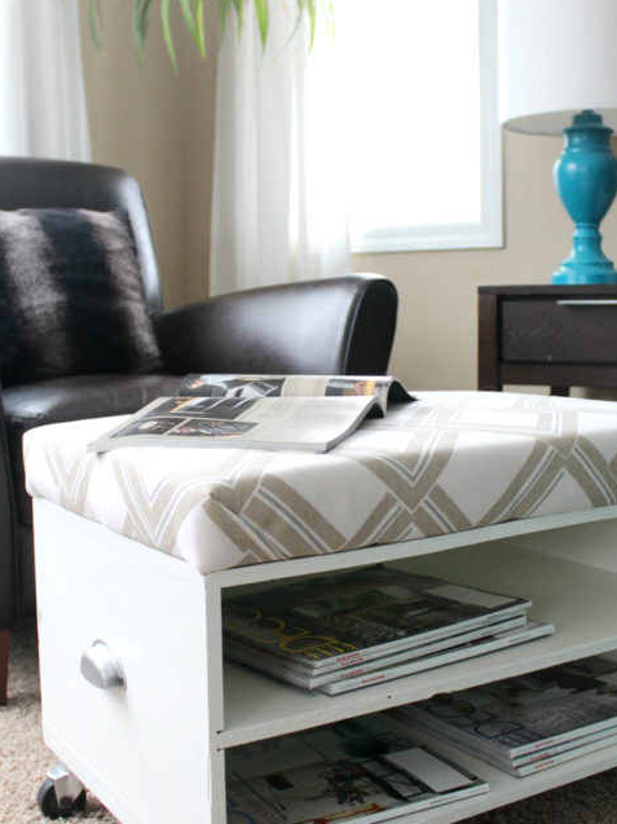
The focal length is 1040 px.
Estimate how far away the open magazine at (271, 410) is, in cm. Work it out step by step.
Endpoints: (90, 447), (414, 400)
True size ≈ 31.4 cm
Size in the image = sqrt((414 - 90)^2 + (447 - 400)^2) = 327 px
Depth = focal length * true size / size in the image = 1040 * 31.4 / 327 = 99.9 cm
